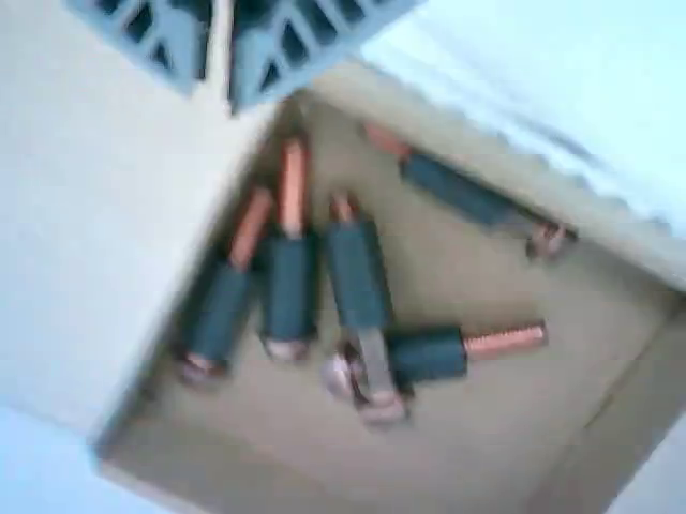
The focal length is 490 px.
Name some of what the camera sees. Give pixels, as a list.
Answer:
- box floor (481, 439)

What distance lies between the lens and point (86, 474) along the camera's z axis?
0.30 meters
